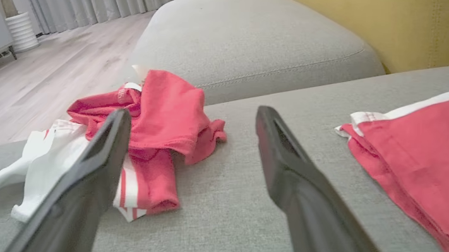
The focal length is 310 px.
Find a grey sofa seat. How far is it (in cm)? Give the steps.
Position in the image: (240, 40)
Edge pixels: (128, 61), (338, 25)
Size in pixels = √((338 − 128)² + (61 − 25)²) = 213 px
True size ≈ 49.6 cm
Distance from the camera = focal length × true size ÷ size in pixels = 310 × 49.6 ÷ 213 = 72.2 cm
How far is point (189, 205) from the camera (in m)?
0.251
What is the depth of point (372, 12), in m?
0.628
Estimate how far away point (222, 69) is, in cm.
60.9
